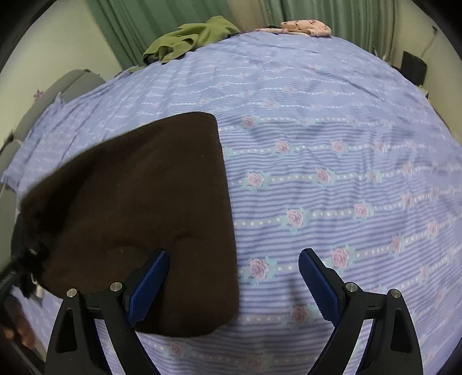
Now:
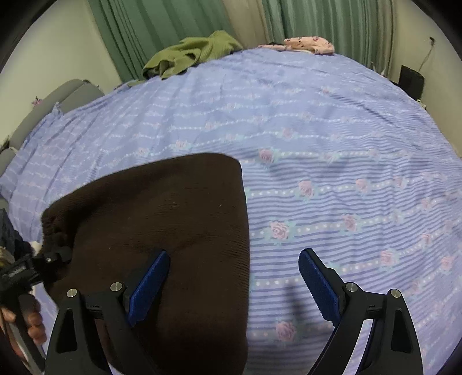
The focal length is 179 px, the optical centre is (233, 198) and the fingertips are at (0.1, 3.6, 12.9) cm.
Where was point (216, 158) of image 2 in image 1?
[195, 116]
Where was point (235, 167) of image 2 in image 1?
[211, 121]
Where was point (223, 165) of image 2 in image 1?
[201, 121]
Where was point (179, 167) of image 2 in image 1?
[161, 128]
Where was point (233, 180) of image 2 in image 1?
[212, 134]
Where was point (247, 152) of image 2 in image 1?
[232, 120]
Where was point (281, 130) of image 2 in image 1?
[264, 101]
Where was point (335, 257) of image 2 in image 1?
[306, 204]
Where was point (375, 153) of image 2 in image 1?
[354, 119]
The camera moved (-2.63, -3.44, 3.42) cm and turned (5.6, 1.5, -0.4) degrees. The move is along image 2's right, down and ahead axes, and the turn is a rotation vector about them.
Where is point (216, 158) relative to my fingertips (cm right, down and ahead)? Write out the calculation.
Same point in image 1: (195, 116)
Lens distortion: too large to triangulate
Estimated depth ~ 16.2 cm
Right of the camera = (x - centre x) * depth / focal length = (216 - 233) * 16.2 / 179 = -1.5 cm
Down from the camera = (y - centre y) * depth / focal length = (158 - 198) * 16.2 / 179 = -3.6 cm
From the fingertips = (right, down, depth) - fingertips = (-1.5, -3.6, 16.2) - (0.1, 3.6, 12.9) = (-1.6, -7.2, 3.3) cm
Is that point where the fingertips would close? no
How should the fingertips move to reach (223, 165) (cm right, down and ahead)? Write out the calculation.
Same point in image 1: (201, 121)
Lens distortion: too large to triangulate
Estimated depth ~ 15.9 cm
Right of the camera = (x - centre x) * depth / focal length = (223 - 233) * 15.9 / 179 = -0.9 cm
Down from the camera = (y - centre y) * depth / focal length = (165 - 198) * 15.9 / 179 = -2.9 cm
From the fingertips = (right, down, depth) - fingertips = (-0.9, -2.9, 15.9) - (0.1, 3.6, 12.9) = (-1.0, -6.5, 3.0) cm
Is that point where the fingertips would close? no
